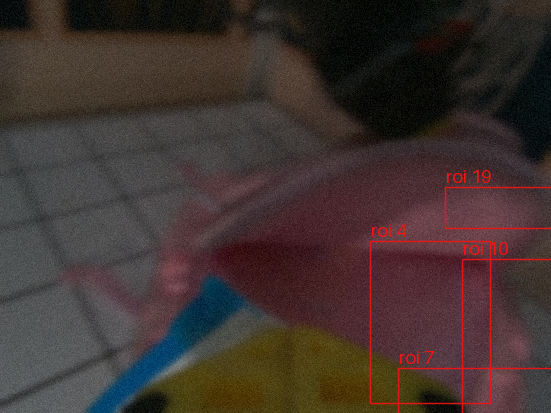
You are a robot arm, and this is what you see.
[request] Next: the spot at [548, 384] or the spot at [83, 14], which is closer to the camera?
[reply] the spot at [548, 384]
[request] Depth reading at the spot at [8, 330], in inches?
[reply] 14.3 inches
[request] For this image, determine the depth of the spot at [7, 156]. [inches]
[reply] 21.4 inches
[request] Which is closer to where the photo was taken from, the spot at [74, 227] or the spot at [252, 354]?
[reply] the spot at [252, 354]
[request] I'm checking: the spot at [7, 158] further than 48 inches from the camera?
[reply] no
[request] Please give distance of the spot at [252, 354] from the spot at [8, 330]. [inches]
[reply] 14.8 inches
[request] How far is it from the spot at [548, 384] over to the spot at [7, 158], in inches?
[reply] 28.4 inches
